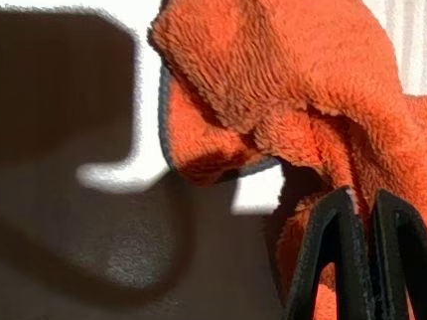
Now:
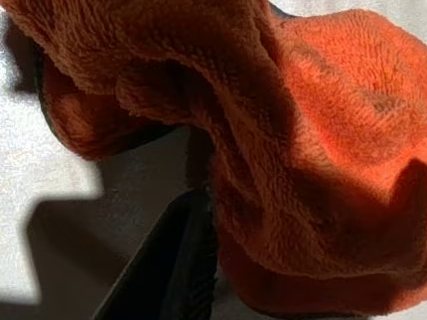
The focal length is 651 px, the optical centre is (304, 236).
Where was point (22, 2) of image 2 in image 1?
[198, 46]
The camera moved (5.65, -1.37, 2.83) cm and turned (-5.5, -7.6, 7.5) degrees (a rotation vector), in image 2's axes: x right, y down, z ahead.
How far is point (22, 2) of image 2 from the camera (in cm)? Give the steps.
Same point in image 1: (198, 46)
Lens distortion: small
With the camera's turn undone = (198, 46) rotated by (5.5, 7.6, -7.5) degrees = (255, -10)
Shift in x = 255 - 22 = 233 px
Pixels from centre = 255 - 304 = -49 px
Depth = (focal length × move right - pixels from centre × move ahead) / shift = (651 × 5.65 - (-49) × 2.83) / 233 = (3678.15 - (-138.67)) / 233 = 3816.82 / 233 = 16.4 cm
